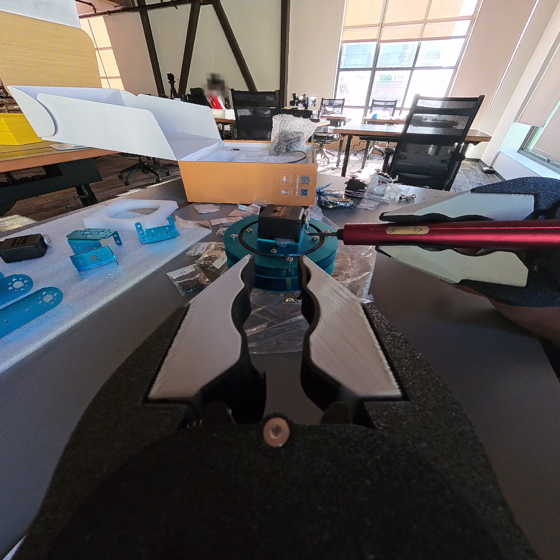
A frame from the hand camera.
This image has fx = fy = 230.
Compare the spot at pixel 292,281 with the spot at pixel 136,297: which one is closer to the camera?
The spot at pixel 292,281

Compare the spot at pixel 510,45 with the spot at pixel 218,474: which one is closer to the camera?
The spot at pixel 218,474

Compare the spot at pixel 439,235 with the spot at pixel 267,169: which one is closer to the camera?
The spot at pixel 439,235

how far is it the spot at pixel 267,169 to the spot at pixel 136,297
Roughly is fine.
0.35 metres

